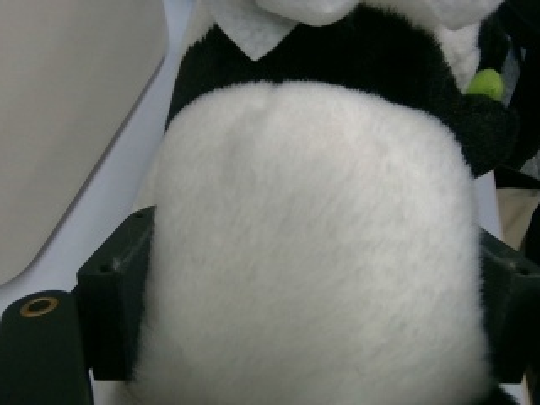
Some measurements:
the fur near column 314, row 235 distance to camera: 7.4 centimetres
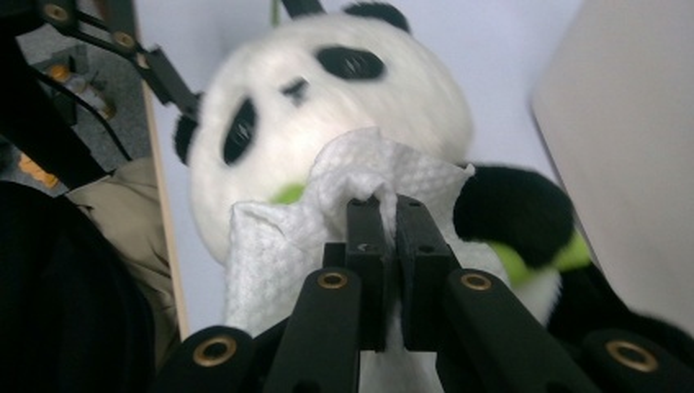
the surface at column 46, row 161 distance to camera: 48.5 centimetres
